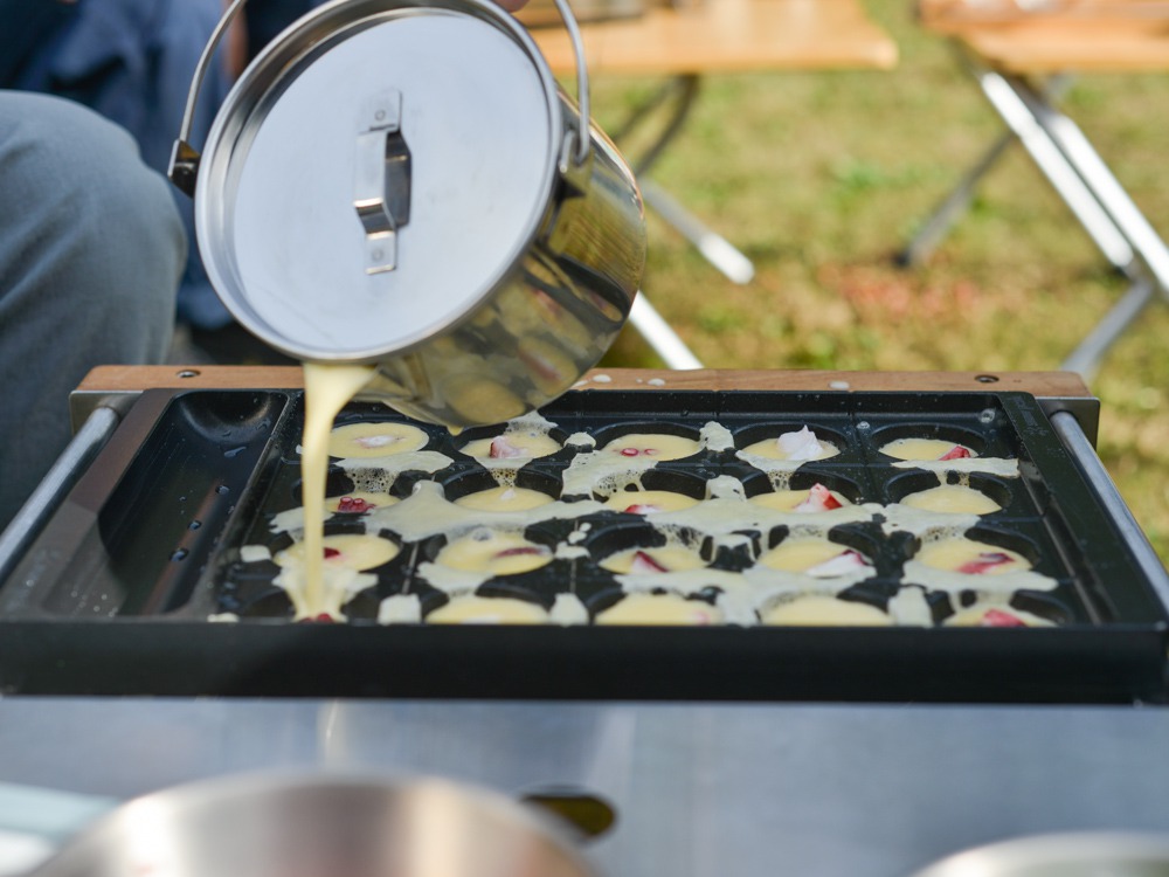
**Question:** The batter in mold at (824, 613) — depth?
(A) 54.1 inches (B) 26.2 inches
**Answer:** B

**Question:** Need depth of the point at (910, 446) from the camera.
(A) 59.5 inches (B) 31.0 inches
**Answer:** B

**Question:** How far is the drip of batter at (316, 463) from me, looking through this camera?
(A) 26.4 inches (B) 18.4 inches (C) 38.1 inches
**Answer:** A

**Question:** how far the drip of batter at (316, 463) from the pale yellow batter at (659, 610)
(A) 7.1 inches (B) 4.6 inches (C) 11.0 inches (D) 3.0 inches
**Answer:** B

**Question:** I'm trying to figure out if the point at (469, 541) or the point at (504, 261) is closer to the camera. Which?
(A) the point at (469, 541) (B) the point at (504, 261)
**Answer:** B

**Question:** Camera-to-lid latch at (381, 180) range?
(A) 50.5 inches (B) 25.3 inches (C) 71.4 inches (D) 35.8 inches
**Answer:** B

**Question:** What depth would a depth sensor at the camera report for the pale yellow batter at (659, 610)?
(A) 41.7 inches (B) 26.3 inches (C) 66.2 inches (D) 16.6 inches
**Answer:** B

